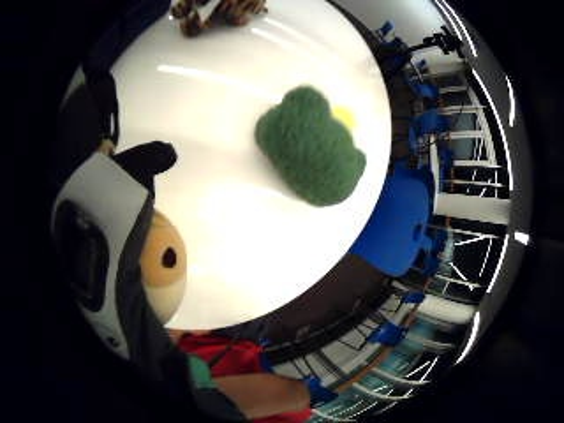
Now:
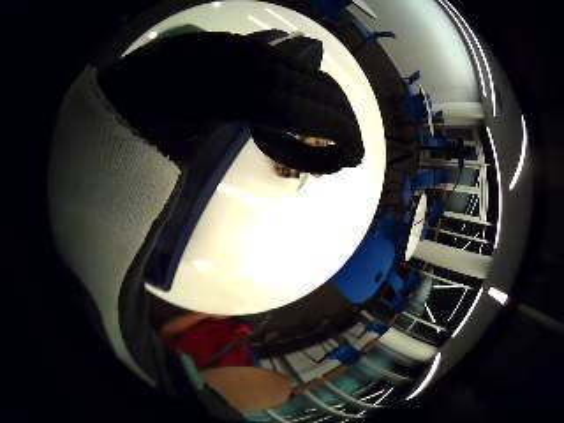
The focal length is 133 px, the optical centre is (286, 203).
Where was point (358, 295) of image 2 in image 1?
[401, 257]
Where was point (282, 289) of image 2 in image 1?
[265, 261]
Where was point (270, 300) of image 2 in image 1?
[243, 289]
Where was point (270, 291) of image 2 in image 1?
[232, 266]
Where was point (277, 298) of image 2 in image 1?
[260, 283]
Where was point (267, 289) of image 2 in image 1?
[220, 262]
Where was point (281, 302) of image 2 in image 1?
[273, 290]
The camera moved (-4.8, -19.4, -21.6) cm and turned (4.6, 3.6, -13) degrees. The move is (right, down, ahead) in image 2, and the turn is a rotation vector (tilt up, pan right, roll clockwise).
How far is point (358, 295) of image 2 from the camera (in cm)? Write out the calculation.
Match in image 1: (401, 257)
Lens distortion: too large to triangulate
Estimated depth ≈ 64.5 cm
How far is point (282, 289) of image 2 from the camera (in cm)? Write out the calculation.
Match in image 1: (265, 261)
Lens distortion: too large to triangulate
Estimated depth ≈ 38.3 cm
